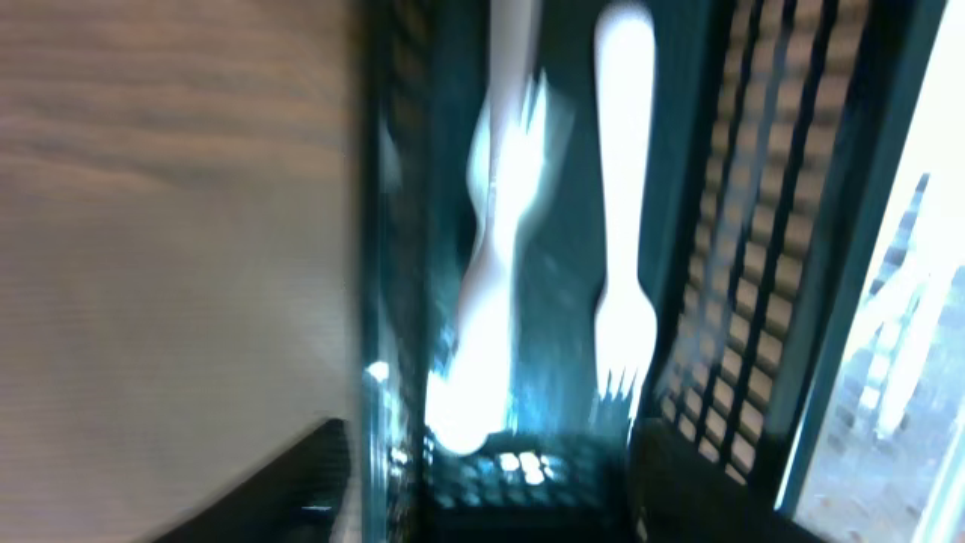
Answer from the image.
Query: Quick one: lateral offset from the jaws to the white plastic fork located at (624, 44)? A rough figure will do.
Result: Right by 0.05 m.
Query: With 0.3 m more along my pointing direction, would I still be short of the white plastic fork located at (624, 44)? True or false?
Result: False.
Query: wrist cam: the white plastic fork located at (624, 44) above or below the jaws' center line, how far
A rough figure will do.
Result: Up by 0.07 m.
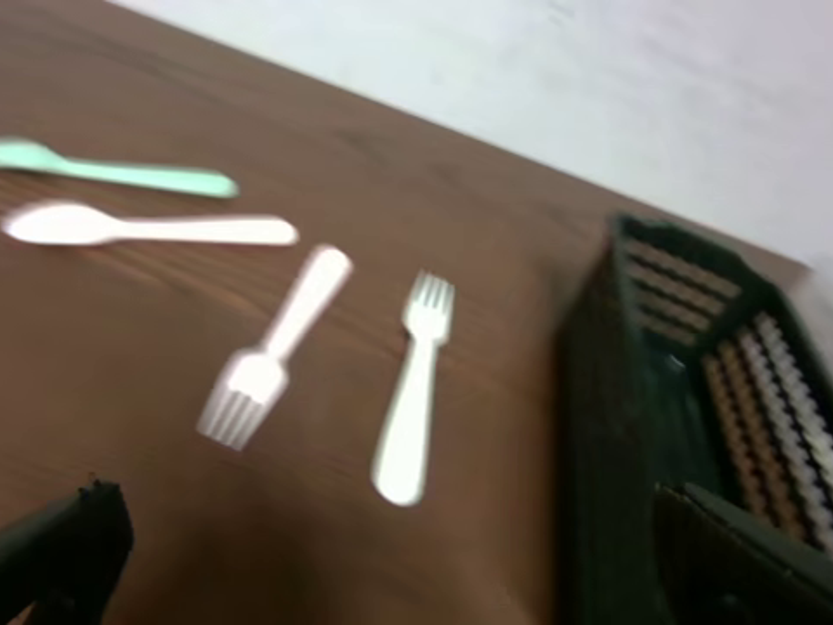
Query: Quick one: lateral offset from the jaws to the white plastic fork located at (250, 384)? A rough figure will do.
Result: Left by 0.07 m.
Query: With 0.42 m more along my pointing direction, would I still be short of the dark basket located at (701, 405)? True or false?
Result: False.
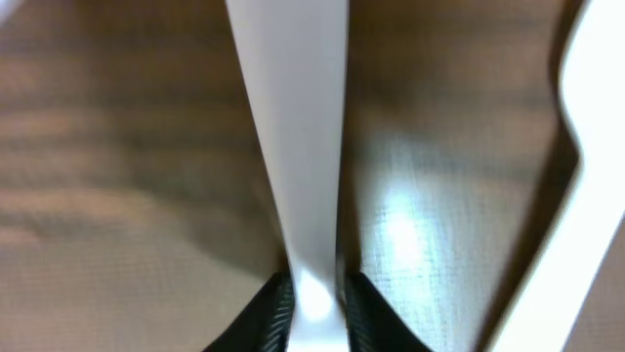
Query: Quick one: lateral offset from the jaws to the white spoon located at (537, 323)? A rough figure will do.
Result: Right by 0.07 m.
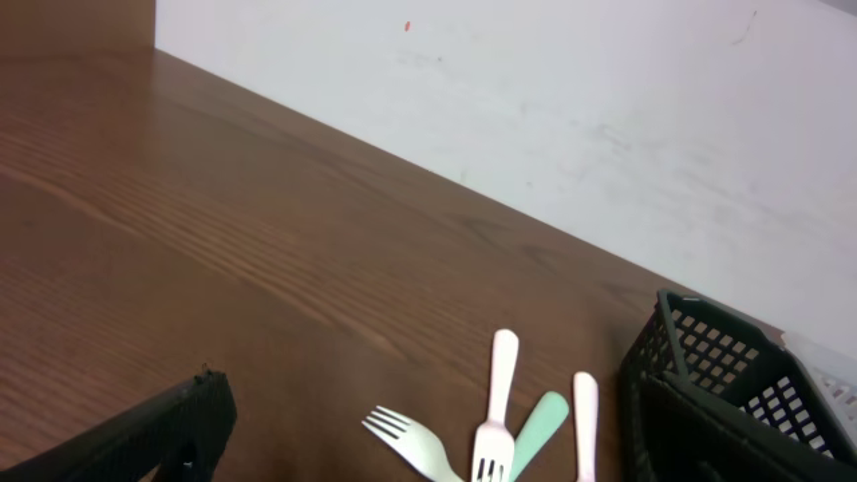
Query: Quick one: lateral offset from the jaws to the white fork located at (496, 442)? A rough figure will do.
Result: Right by 0.04 m.
